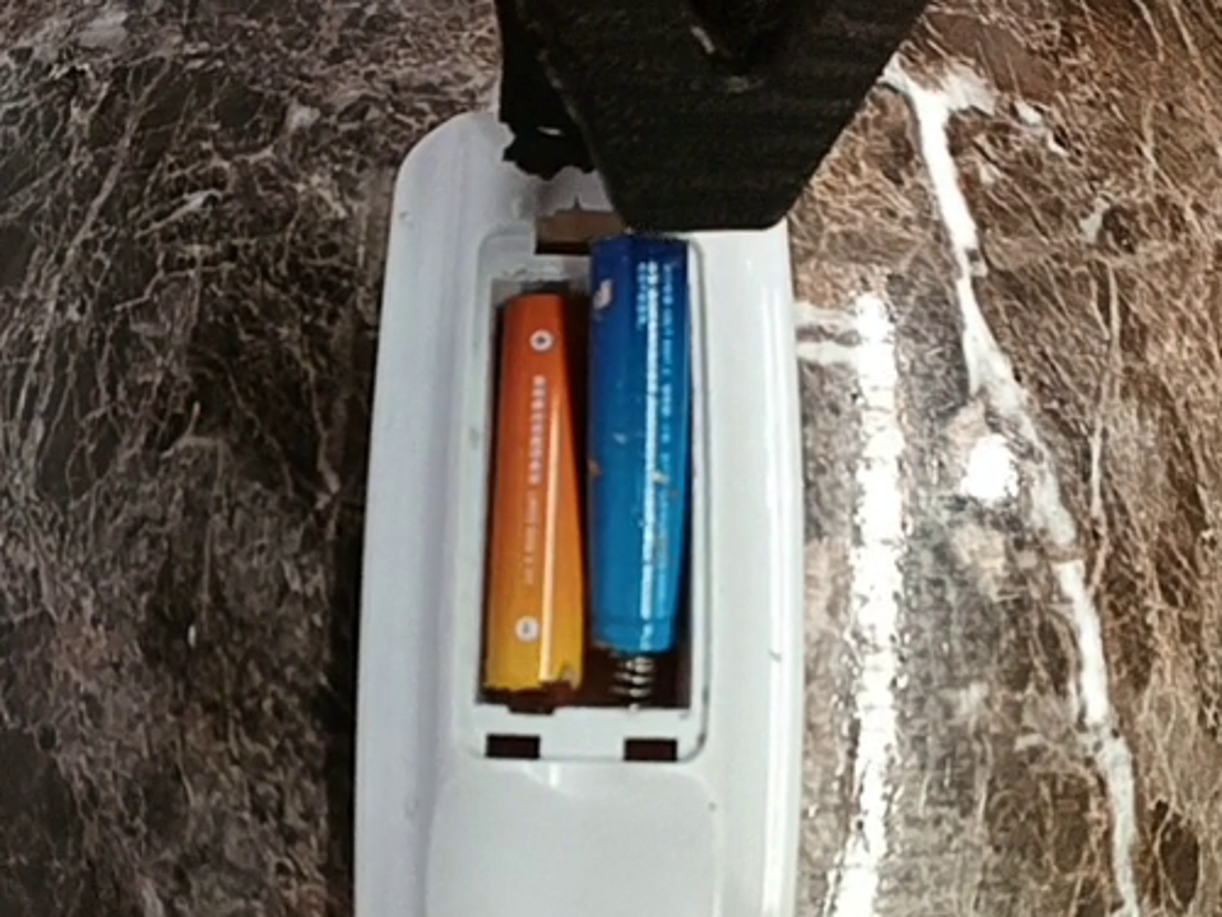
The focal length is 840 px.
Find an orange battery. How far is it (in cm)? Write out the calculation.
Position in the image: (536, 517)
Opposite edges: (534, 294), (534, 690)
Span in pixels = 690 − 294 = 396 px
True span ≈ 4.2 cm
Distance from the camera = focal length × true span / span in pixels = 840 × 4.2 / 396 = 8.9 cm
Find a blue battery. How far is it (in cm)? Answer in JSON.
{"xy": [639, 353], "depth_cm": 8.4}
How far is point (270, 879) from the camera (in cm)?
9.8
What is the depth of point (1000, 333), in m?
0.109
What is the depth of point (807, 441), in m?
0.107
